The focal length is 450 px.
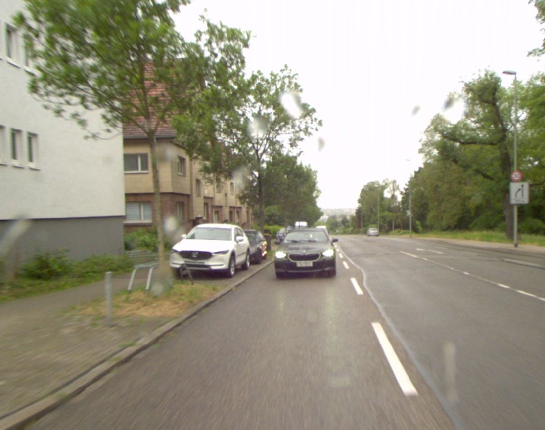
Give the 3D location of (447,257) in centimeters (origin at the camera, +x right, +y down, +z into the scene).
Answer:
(813, 198, 2009)

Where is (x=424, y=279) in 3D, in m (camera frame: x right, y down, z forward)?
(4.41, 1.85, 12.56)

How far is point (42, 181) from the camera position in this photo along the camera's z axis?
13631 millimetres

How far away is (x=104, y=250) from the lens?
17.3 meters

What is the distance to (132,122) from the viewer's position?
8.77 m

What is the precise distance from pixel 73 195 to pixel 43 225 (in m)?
1.81

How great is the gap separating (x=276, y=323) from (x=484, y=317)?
3.58 m

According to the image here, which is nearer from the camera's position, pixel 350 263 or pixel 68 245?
pixel 68 245

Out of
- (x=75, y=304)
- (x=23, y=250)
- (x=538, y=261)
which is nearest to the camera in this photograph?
(x=75, y=304)

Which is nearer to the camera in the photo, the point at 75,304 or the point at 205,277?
the point at 75,304

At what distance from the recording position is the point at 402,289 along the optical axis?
35.8 feet

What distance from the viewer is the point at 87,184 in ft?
52.9

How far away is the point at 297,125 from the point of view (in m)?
22.9

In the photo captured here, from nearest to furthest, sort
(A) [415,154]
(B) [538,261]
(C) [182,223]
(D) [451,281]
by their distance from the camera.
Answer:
1. (D) [451,281]
2. (B) [538,261]
3. (C) [182,223]
4. (A) [415,154]

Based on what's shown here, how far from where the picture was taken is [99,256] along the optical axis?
16439 mm

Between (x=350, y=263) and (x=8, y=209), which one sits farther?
(x=350, y=263)

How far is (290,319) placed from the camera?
320 inches

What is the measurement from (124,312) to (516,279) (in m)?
10.1

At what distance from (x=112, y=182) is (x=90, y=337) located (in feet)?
38.8

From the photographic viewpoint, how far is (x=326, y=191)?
175ft

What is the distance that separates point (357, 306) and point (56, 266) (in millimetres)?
8091

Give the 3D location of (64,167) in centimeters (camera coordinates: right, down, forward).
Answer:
(-647, -146, 1477)

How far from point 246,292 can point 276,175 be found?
44.7ft
